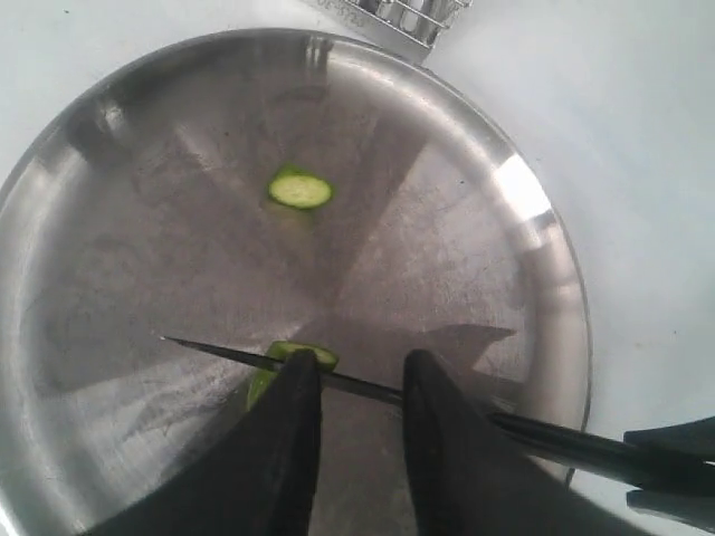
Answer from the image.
- est. length of the vegetable seen at (296, 189): 25 millimeters
- width (the vegetable seen at (296, 189)): 17 millimeters
- the vegetable seen at (296, 189) range from camera: 237 millimeters
